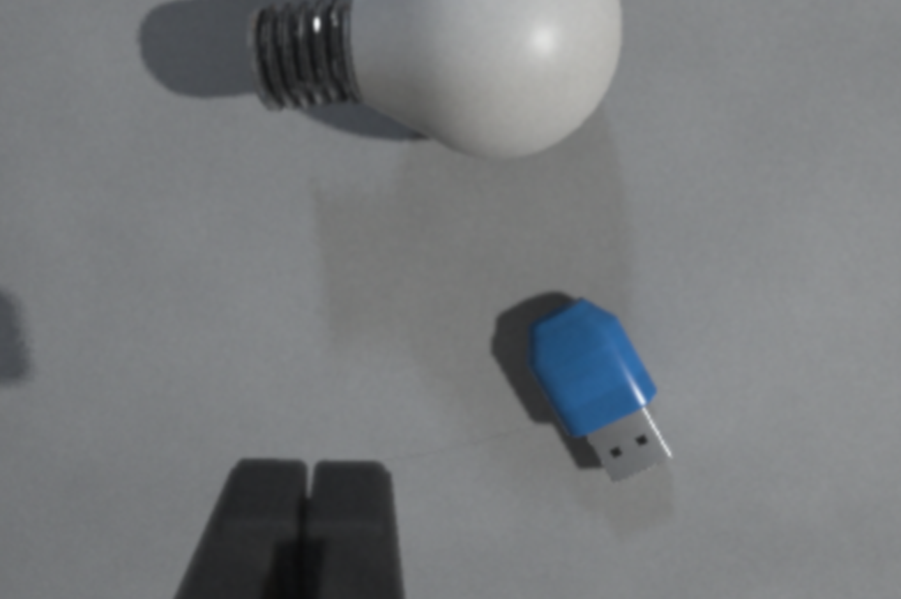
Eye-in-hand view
<question>does the tool need to go right to center on the bulb
Return a boolean.</question>
<answer>True</answer>
<question>Compute the x-y correction (gripper frame, no approach) needed to point the gripper at the spot at pixel (856,319). Use cm. A rough figure will do.</question>
<answer>9 cm to the right, then 0 cm up</answer>
<question>Sideways and up-down adjustment to point the claw at the spot at pixel (120,259), in cm? A rough figure will do.</question>
<answer>5 cm to the left, then 0 cm up</answer>
<question>How far away does the plug sit from the point where this was shot, in cm? A rough figure will do.</question>
<answer>Roughly 19 cm</answer>
<question>Would the gripper have to move left or right to meet the plug?</question>
<answer>Right</answer>
